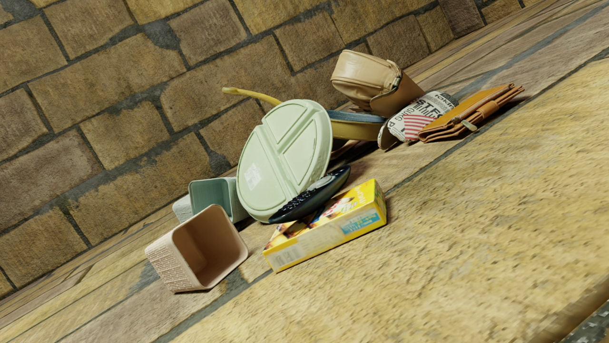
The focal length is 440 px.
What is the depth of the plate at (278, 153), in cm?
75.5
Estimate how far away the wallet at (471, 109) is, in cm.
65.5
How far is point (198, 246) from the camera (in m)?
0.821
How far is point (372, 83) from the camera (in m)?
0.797
